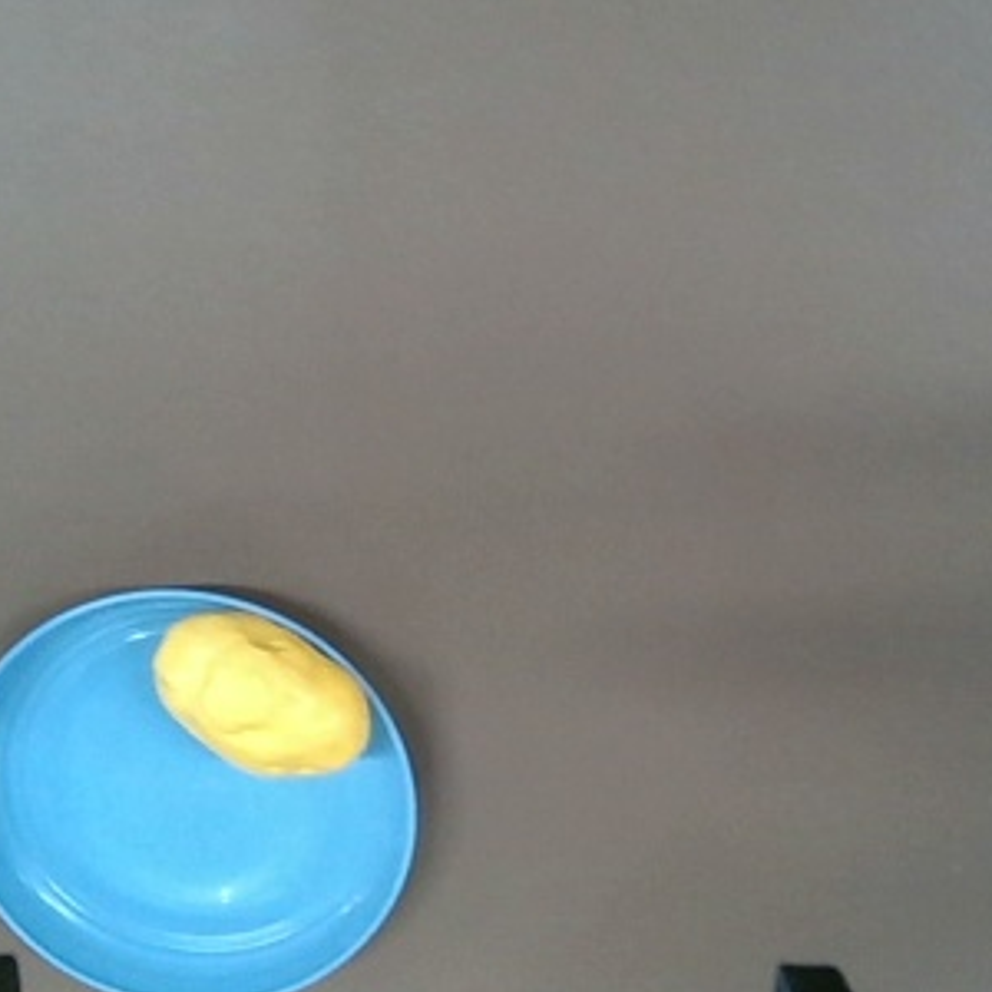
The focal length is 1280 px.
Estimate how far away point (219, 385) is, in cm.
52.1
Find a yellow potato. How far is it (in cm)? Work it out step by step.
Pixel: (256, 689)
Edges: (170, 635), (354, 758)
Size in pixels = sqrt((354 - 170)^2 + (758 - 635)^2) = 221 px
Real size: about 8.7 cm
Distance = focal length * real size / size in pixels = 1280 * 8.7 / 221 = 50.4 cm
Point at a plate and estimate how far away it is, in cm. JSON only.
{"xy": [180, 877], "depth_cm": 57.3}
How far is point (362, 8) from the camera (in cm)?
48.5
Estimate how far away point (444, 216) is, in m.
0.51
